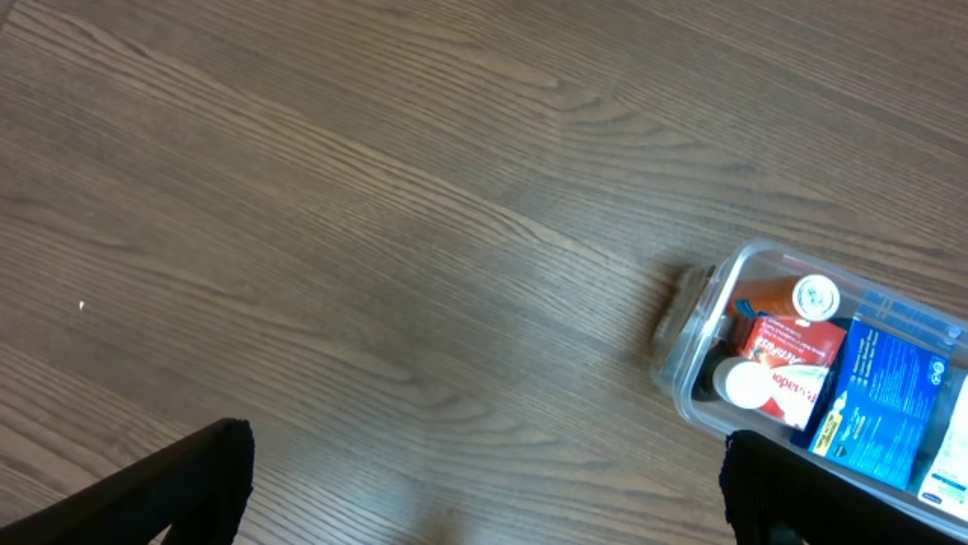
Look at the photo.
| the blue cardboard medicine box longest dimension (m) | 0.110 |
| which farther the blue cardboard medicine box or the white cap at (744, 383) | blue cardboard medicine box |
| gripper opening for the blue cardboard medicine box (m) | 0.074 |
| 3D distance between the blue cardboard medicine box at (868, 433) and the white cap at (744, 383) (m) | 0.167 |
